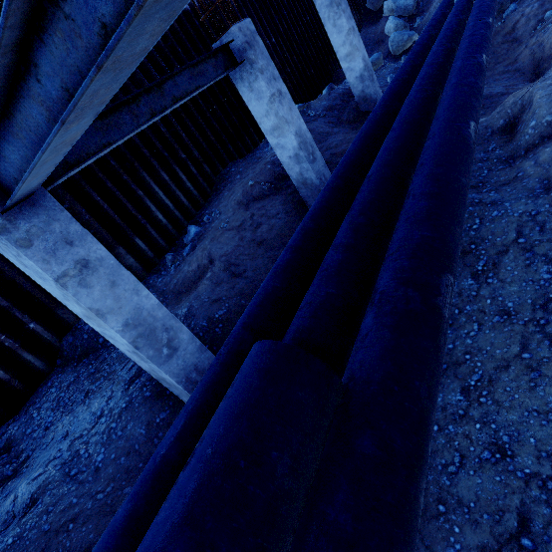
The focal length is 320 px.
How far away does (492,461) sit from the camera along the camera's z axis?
3.17m

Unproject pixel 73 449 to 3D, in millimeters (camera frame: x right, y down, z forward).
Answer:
(-3167, 2705, 4951)

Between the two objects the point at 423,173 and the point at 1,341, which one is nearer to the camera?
the point at 423,173

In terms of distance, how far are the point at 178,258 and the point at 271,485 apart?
24.0 ft

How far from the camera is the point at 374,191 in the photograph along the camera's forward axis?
4.36 metres

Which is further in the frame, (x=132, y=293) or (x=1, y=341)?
(x=1, y=341)

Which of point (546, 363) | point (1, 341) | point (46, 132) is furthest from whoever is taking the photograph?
point (1, 341)

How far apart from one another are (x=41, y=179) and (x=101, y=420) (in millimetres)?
4191

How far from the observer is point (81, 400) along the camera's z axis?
595cm

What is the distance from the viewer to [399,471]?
6.20 feet

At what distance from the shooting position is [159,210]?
905 cm

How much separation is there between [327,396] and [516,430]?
2.63 metres

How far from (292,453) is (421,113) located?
248 inches

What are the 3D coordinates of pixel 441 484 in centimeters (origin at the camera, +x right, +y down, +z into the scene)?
(165, 207, 324)

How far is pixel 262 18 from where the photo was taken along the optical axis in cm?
1318

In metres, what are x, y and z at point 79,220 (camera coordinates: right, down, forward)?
(-4.70, -1.32, 7.48)

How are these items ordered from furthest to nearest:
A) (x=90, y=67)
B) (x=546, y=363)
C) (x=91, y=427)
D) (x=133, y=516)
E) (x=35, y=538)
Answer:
(x=91, y=427), (x=35, y=538), (x=546, y=363), (x=133, y=516), (x=90, y=67)

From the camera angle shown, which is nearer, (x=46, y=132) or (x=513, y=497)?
(x=46, y=132)

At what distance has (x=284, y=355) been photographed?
6.44 ft

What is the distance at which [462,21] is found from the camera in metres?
10.0

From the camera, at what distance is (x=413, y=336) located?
2427mm

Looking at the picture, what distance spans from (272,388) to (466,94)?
586cm

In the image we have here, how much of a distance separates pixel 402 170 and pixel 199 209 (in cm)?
689
